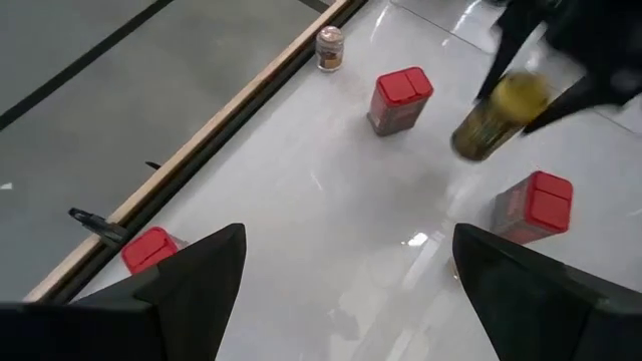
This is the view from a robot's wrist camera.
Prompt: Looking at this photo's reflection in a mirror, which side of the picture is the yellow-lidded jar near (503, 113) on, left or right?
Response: left

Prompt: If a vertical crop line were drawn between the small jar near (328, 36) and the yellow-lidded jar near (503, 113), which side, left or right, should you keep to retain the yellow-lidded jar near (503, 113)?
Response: right

